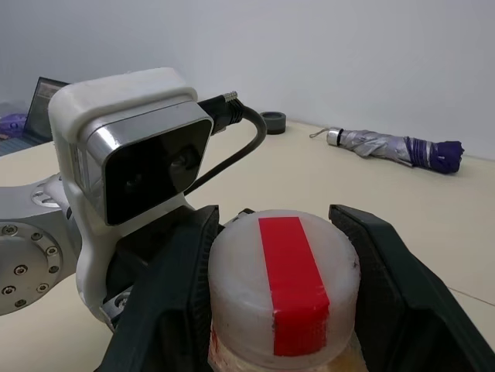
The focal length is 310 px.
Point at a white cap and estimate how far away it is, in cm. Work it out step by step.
Position in the image: (284, 274)
Edge pixels: (209, 286), (357, 292)
Apparent span = √((357 − 209)² + (292 − 286)²) = 148 px
Real span ≈ 3.5 cm
Depth = focal length × real span ÷ apparent span = 310 × 3.5 ÷ 148 = 7.3 cm
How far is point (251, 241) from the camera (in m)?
0.081
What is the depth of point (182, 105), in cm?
10.9
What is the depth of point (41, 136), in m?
0.890
